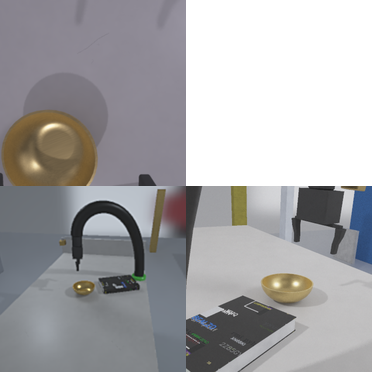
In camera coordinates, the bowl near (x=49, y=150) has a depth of 0.262 metres.
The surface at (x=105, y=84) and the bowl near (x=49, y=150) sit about 0.130 metres from each other.
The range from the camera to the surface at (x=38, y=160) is 0.263 metres.
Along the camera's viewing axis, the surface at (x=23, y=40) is 0.254 metres out.
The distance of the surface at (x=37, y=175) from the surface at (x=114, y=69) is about 0.188 metres.
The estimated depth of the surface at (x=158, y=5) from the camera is 0.231 metres.
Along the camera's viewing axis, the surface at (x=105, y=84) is 0.248 metres out.
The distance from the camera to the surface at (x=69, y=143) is 0.258 metres.
